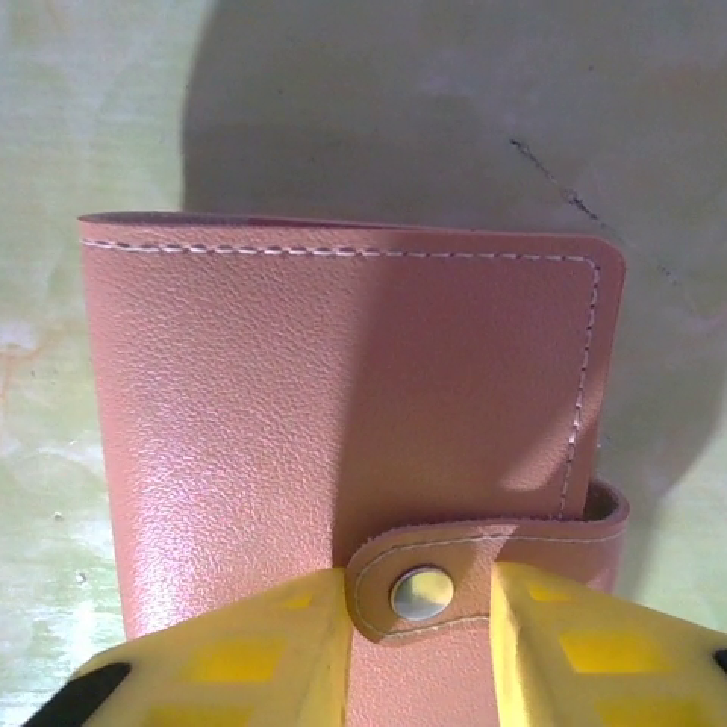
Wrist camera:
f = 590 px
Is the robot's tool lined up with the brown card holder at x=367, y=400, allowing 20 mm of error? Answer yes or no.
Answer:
No
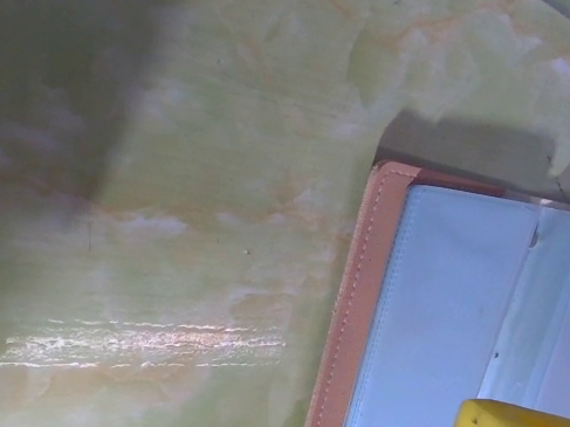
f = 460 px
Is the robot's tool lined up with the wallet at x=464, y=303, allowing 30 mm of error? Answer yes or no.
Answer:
No
